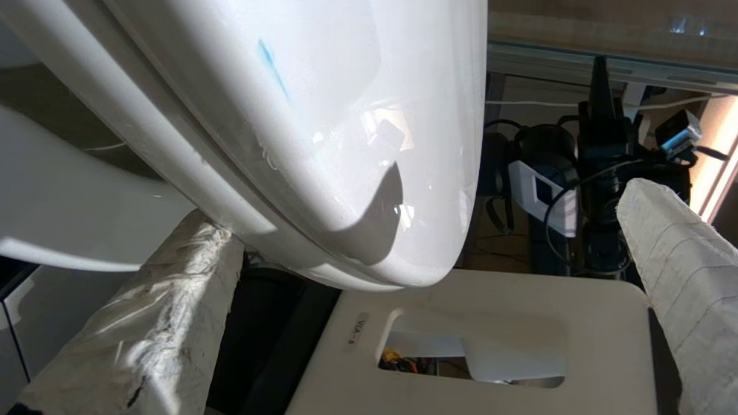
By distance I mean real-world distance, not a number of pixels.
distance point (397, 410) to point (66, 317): 29.3 cm.
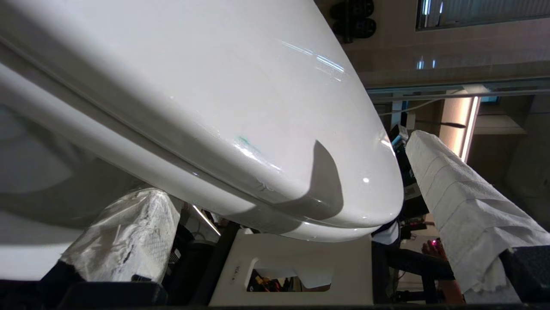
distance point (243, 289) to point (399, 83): 107.8 cm.
